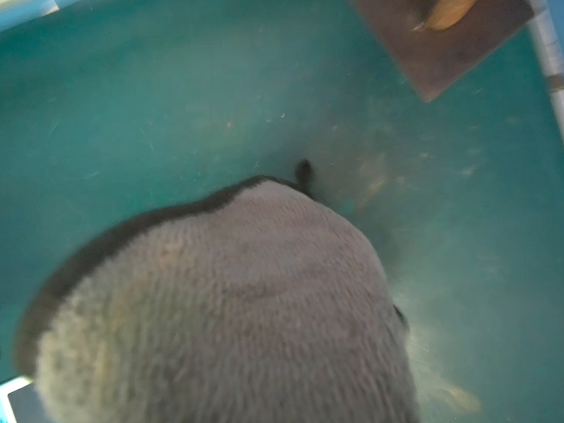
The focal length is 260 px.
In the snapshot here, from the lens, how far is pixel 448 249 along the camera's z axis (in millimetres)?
260

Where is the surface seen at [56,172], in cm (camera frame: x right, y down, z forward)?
(-27.0, -4.4, 33.7)

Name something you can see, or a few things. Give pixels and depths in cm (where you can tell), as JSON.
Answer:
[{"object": "drawing tablet", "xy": [16, 407], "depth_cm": 35.1}, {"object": "blurred grey cloth", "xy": [226, 312]}]

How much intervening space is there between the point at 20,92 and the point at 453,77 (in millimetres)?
512

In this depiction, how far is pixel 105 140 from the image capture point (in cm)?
32.5

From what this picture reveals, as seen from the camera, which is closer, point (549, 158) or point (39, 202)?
point (549, 158)

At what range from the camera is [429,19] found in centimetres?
24.7

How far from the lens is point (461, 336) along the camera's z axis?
259 millimetres

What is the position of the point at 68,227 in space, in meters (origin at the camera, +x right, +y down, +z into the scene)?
(-0.254, 0.018, 0.335)

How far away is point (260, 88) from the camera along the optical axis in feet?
0.96

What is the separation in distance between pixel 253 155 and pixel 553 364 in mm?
381

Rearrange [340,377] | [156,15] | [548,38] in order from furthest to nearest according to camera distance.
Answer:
[156,15] → [548,38] → [340,377]

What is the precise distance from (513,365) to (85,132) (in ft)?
1.77

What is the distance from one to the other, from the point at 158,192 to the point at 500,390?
1.400ft

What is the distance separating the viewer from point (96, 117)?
1.074ft

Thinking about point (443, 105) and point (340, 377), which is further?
point (443, 105)

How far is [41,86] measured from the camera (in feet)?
1.12

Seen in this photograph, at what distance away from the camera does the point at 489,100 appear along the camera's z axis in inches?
9.79
